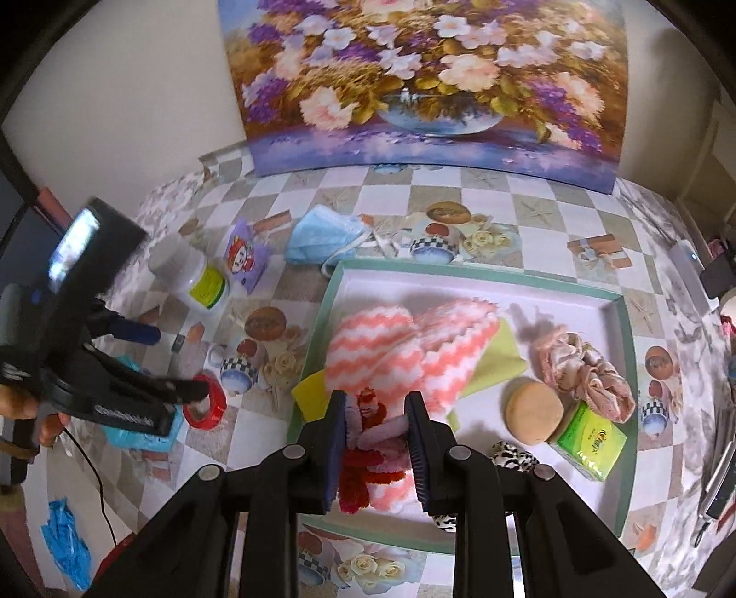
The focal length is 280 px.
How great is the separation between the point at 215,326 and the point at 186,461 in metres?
0.16

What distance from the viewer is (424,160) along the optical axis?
34.7 centimetres

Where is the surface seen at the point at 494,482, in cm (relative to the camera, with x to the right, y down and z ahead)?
(3.3, 4.3, 6.3)

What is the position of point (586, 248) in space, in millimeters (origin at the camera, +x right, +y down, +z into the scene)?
(252, -90, 255)

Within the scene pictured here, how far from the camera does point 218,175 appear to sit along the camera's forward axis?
1.517 ft

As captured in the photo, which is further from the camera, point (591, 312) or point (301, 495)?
point (591, 312)

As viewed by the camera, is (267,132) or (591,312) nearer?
(591,312)

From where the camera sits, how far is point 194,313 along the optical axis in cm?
31.1

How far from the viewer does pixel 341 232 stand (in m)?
0.30

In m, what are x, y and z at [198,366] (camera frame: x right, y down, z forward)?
(-0.200, 0.048, 0.277)

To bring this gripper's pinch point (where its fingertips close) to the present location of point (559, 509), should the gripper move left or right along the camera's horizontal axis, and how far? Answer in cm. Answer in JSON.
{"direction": "right", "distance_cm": 4.9}

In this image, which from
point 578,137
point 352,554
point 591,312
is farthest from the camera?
point 578,137

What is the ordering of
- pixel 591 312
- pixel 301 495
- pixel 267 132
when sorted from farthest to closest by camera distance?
pixel 267 132 > pixel 591 312 > pixel 301 495

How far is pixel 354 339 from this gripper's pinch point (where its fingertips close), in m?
0.07

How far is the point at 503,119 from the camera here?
0.887 ft

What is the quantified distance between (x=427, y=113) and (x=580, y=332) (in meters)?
0.32

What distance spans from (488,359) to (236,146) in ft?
1.80

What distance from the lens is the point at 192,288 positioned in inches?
10.02

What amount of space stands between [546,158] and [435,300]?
27.9 centimetres

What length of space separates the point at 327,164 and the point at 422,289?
0.27 m

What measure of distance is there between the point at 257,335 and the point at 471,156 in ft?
1.17

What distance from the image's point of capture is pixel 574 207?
282 mm

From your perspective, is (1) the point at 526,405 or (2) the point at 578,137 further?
(2) the point at 578,137

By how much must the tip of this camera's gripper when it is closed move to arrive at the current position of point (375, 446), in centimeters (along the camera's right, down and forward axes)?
(0.0, 1.2, -2.3)

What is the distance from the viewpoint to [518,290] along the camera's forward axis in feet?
0.79

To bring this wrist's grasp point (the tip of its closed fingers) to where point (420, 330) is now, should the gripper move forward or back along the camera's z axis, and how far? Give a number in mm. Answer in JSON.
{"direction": "forward", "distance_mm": 58}

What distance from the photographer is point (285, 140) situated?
0.36 meters
